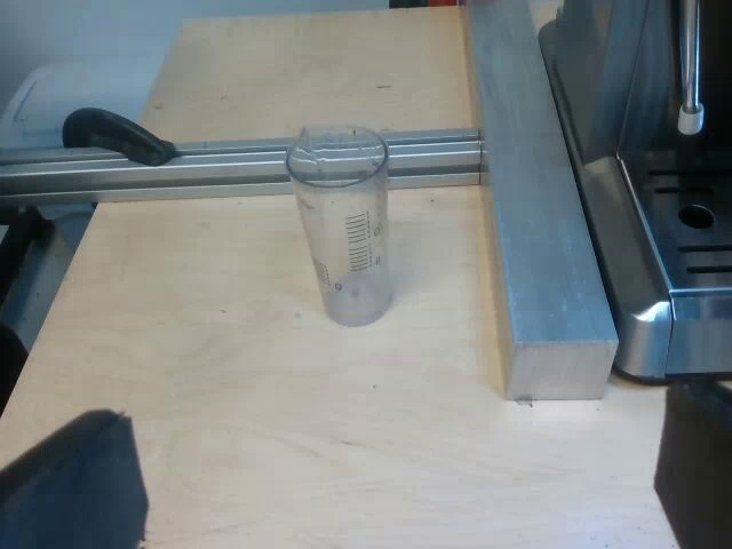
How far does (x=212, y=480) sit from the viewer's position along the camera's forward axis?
1.162ft

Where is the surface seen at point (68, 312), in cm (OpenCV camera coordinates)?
(-19.3, 1.3, 44.0)

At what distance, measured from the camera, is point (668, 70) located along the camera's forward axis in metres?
0.385

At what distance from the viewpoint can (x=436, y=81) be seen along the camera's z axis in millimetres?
588

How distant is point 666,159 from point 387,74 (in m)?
0.272

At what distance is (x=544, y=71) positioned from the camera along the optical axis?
19.64 inches

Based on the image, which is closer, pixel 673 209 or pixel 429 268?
pixel 673 209

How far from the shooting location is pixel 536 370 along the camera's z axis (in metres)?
0.353

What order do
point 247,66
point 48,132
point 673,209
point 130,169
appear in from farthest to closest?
point 48,132, point 247,66, point 130,169, point 673,209

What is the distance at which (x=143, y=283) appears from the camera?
0.453m

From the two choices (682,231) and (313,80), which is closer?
(682,231)

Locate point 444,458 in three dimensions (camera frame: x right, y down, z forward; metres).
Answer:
(0.035, 0.085, 0.354)

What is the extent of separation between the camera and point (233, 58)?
0.636 metres

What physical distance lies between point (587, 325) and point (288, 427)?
16.4 centimetres

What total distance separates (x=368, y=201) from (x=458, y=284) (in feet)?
0.359

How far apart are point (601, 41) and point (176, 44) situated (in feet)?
1.394

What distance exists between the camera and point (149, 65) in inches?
49.15

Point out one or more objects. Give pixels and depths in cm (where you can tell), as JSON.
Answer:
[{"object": "aluminium rail", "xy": [229, 160], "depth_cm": 48.8}, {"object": "wooden table", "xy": [229, 378], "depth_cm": 39.7}, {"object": "steam wand", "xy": [689, 70], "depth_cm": 37.5}, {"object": "thick aluminium block", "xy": [538, 229], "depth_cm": 39.0}, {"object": "clear measuring glass", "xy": [343, 229]}]
